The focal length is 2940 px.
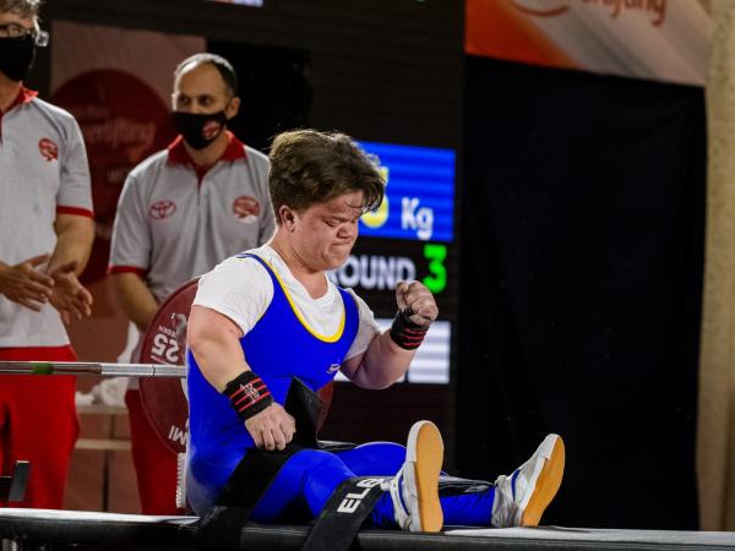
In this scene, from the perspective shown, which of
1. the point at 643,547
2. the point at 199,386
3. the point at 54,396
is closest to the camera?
the point at 643,547

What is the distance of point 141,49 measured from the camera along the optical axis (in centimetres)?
1008

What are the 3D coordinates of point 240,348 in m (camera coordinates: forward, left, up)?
(5.96, 0.26, -0.15)

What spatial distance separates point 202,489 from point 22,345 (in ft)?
9.15

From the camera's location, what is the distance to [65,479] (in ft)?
29.7

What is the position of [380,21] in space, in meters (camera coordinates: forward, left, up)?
(11.15, -0.05, 0.97)

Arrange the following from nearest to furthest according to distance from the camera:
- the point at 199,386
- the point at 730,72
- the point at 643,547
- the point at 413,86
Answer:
the point at 643,547 < the point at 199,386 < the point at 413,86 < the point at 730,72

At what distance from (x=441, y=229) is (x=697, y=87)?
2337mm

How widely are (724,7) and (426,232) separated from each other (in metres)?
2.75

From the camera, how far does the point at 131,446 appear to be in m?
9.62

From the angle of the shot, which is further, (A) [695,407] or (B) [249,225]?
(A) [695,407]

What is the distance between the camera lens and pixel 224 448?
615 centimetres

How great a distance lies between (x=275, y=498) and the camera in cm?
601

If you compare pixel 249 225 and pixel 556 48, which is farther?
pixel 556 48

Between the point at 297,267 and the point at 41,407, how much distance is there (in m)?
2.48

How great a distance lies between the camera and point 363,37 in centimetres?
1108

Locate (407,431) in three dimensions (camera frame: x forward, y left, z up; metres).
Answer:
(11.23, -0.15, -0.60)

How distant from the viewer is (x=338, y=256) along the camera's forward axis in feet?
21.1

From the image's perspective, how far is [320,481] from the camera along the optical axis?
5918 mm

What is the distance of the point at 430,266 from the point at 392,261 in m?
0.23

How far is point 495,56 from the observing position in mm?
12308

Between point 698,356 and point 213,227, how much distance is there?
4.28 m

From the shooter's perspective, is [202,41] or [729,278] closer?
[202,41]
